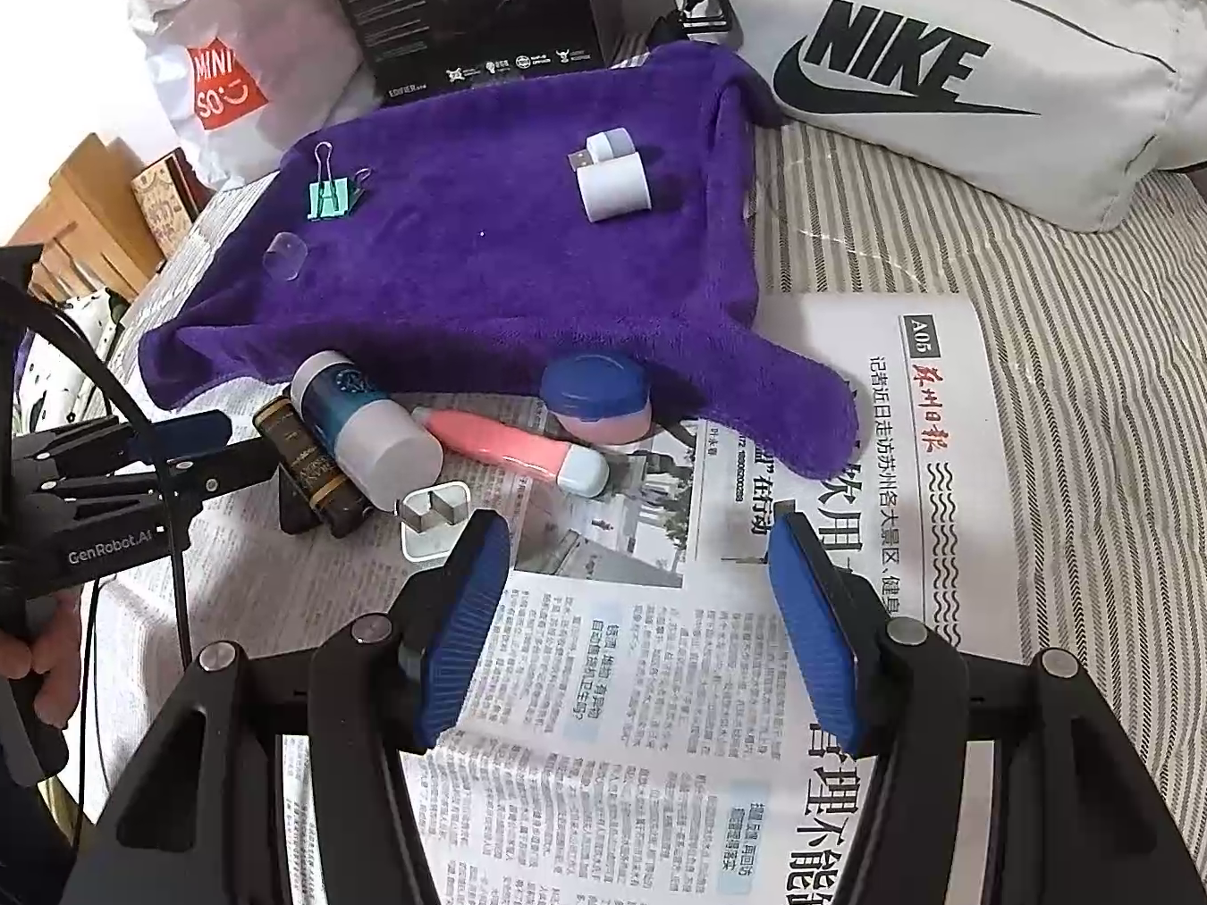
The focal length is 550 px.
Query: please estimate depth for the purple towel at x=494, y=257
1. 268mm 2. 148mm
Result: 1
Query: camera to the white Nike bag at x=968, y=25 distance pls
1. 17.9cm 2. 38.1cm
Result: 1
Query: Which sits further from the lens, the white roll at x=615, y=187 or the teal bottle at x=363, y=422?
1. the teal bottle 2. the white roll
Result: 2
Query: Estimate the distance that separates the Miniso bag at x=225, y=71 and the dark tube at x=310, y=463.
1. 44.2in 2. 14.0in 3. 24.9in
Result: 2
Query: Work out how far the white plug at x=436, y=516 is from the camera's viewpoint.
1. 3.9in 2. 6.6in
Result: 2
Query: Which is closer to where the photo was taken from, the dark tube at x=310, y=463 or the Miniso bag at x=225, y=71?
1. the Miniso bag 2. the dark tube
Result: 2
